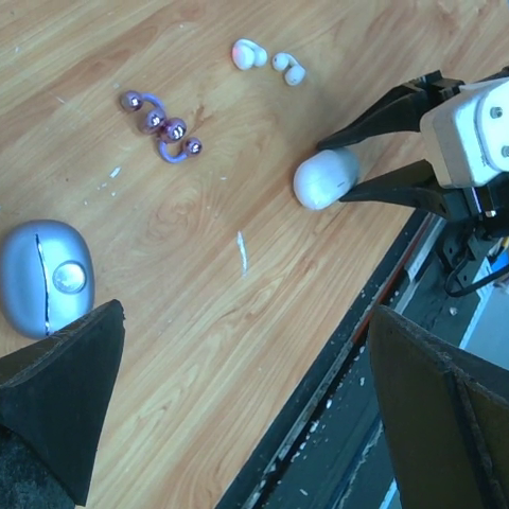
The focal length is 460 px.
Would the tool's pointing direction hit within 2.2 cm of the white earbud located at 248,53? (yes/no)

no

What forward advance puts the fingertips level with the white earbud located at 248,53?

242 mm

